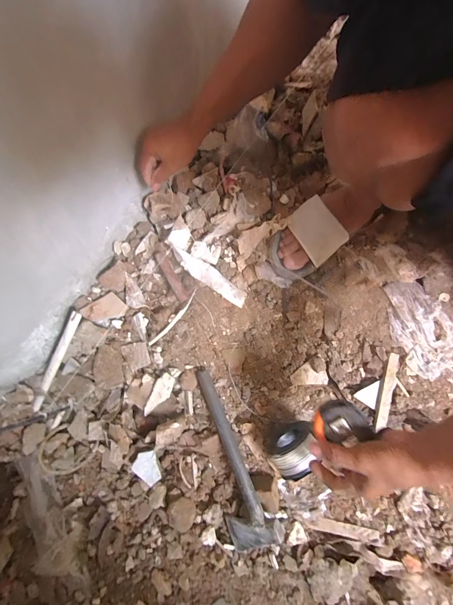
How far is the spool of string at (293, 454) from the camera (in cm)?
44.1
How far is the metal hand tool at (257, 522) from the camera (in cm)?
45.0
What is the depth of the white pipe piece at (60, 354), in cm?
51.8
